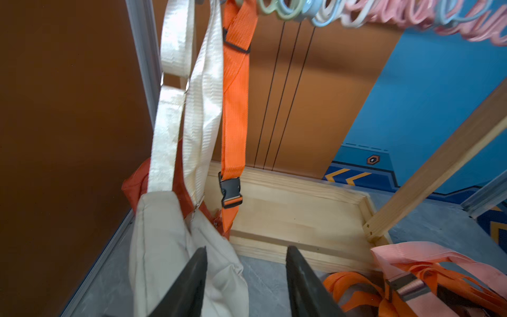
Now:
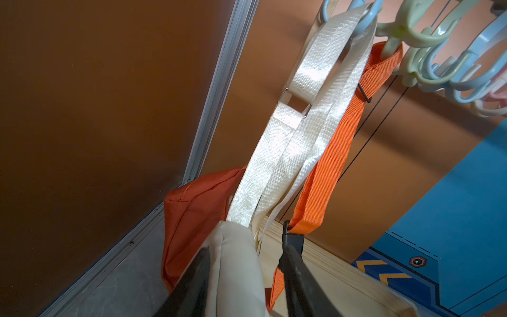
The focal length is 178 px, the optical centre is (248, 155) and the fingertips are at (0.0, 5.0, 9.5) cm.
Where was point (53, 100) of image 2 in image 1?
out of view
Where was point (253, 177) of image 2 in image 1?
[162, 153]
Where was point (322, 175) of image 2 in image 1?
[232, 129]
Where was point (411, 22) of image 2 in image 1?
out of view
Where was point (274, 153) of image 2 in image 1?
[172, 128]
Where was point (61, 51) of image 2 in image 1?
out of view
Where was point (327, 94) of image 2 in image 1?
[197, 61]
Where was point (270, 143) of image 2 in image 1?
[166, 121]
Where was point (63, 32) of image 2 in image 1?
out of view
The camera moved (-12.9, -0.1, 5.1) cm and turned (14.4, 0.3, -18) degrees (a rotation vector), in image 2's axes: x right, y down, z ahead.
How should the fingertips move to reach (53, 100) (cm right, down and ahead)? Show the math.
Same point in image 1: out of view, so can't triangulate
Depth ≈ 16.8 cm
Right of the camera ≈ -18.5 cm
Down from the camera ≈ -4.9 cm
From the fingertips = (right, down, depth) − fingertips = (-18.5, -4.9, 16.8) − (0.0, 5.0, 9.5) = (-18.5, -9.9, 7.3) cm
Between the fingers? no
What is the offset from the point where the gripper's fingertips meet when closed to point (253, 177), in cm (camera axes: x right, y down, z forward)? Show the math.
Same point in image 1: (162, 153)
Lens distortion: small
Corrected for the turn = (162, 153) rotated by (-14.4, -0.3, 18) degrees = (158, 170)
Parallax in x = 158 − 253 = -95 px
Pixels from centre = 158 − 248 = -90 px
Depth = (focal length × move right − pixels from centre × move ahead) / parallax = (178 × (-12.9) − (-90) × 5.1) / (-95) = (-2296.2 − (-459)) / (-95) = -1837.2 / (-95) = 19.3 cm
Right of the camera ≈ 0.6 cm
Down from the camera ≈ 2.2 cm
From the fingertips = (right, down, depth) − fingertips = (0.6, 2.2, 19.3) − (0.0, 5.0, 9.5) = (0.6, -2.8, 9.8) cm
Between the fingers? no
